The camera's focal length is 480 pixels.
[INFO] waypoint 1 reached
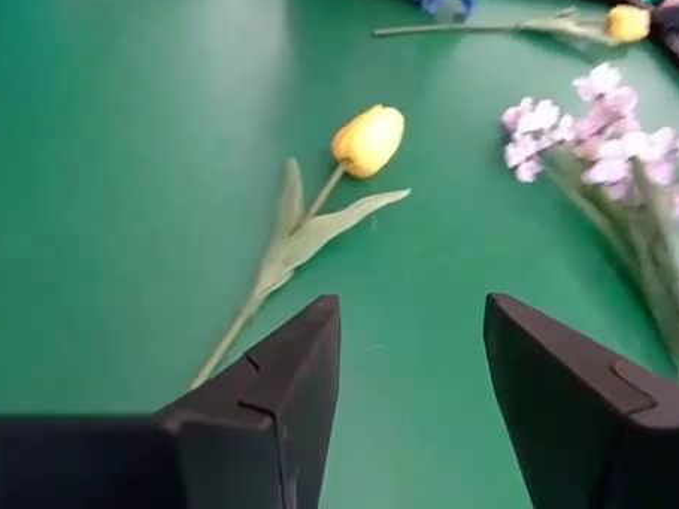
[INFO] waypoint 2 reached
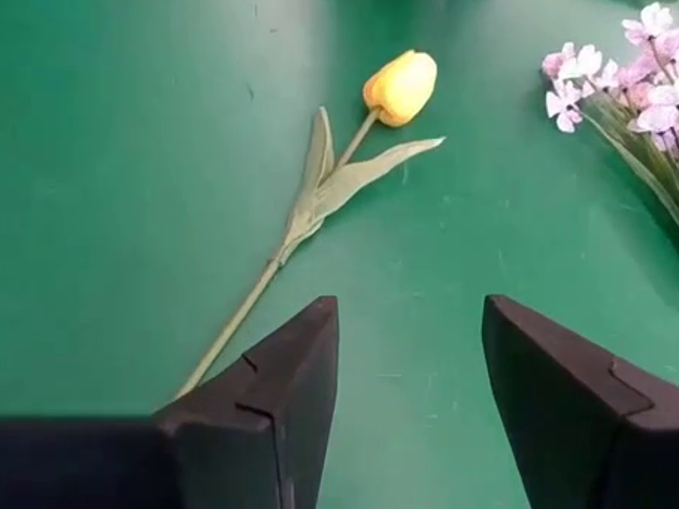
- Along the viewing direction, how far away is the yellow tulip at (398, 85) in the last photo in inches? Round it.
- 11 inches
